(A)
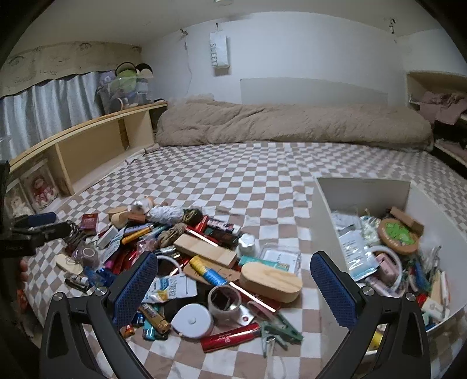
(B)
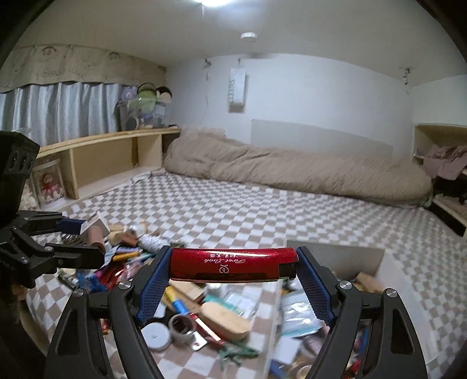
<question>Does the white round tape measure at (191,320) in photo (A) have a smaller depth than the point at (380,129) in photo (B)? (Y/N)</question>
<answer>Y</answer>
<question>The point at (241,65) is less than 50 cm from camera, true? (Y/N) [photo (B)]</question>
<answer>N</answer>
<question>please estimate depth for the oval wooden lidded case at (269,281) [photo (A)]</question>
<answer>22 cm</answer>
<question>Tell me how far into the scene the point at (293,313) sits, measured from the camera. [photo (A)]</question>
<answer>21 cm</answer>
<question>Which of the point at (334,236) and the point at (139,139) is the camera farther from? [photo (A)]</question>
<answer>The point at (139,139)</answer>
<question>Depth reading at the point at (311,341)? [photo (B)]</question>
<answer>19 cm</answer>
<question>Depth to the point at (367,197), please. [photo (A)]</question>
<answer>30 cm</answer>
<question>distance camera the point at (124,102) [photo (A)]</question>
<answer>80 cm</answer>
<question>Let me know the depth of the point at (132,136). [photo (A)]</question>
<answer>109 cm</answer>
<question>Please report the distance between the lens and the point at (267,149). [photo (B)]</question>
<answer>115 cm</answer>
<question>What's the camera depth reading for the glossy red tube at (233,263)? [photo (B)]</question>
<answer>10 cm</answer>
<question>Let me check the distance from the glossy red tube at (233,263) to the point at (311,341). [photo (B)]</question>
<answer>22 cm</answer>
